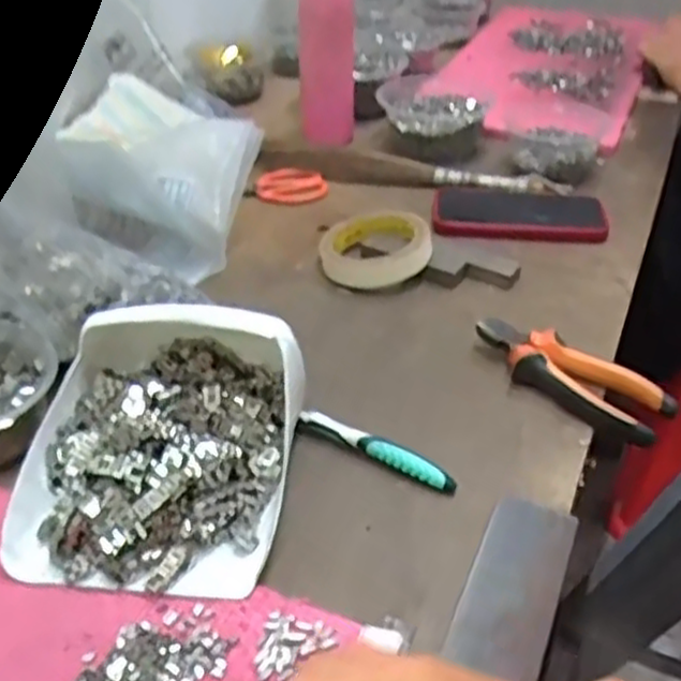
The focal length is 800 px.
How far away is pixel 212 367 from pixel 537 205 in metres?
0.430

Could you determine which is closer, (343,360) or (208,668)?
(208,668)

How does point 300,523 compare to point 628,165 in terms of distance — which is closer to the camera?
point 300,523

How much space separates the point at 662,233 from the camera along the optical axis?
1093mm

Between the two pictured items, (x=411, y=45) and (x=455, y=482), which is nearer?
(x=455, y=482)

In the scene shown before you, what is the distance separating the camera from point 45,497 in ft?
1.541

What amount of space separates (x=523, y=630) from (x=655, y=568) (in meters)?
0.527

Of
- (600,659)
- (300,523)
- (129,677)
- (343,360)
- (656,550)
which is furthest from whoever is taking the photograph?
(600,659)

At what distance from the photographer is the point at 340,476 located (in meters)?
0.515

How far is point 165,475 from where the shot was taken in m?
0.454

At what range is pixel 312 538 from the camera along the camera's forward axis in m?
0.473

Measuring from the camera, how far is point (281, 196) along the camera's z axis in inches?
33.01

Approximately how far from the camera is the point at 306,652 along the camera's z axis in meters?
0.400

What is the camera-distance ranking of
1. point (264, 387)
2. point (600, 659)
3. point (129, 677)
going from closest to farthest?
1. point (129, 677)
2. point (264, 387)
3. point (600, 659)

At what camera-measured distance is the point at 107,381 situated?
1.647 ft

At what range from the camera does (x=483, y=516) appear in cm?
49.2

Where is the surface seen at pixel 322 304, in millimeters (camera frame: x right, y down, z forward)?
(-16, -31, 685)

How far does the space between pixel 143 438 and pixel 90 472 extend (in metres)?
0.034

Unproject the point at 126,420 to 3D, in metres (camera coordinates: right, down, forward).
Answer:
(-0.126, 0.047, 0.468)

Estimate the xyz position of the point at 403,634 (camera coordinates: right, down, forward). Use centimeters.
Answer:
(3.3, 15.4, 41.7)

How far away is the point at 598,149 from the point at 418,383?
0.424 m

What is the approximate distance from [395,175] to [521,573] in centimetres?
51.1

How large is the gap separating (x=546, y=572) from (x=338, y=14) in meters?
0.651
